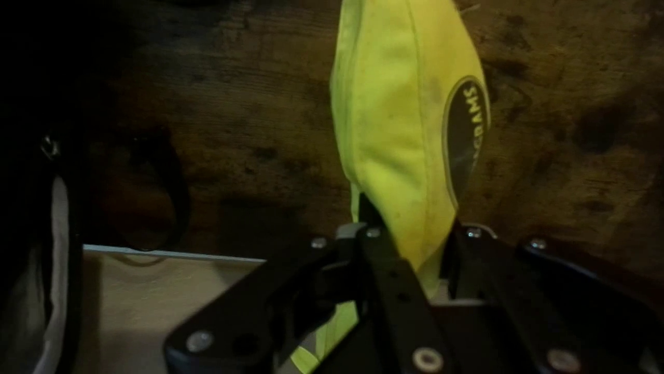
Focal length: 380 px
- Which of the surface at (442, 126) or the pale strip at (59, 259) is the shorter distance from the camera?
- The surface at (442, 126), I think.
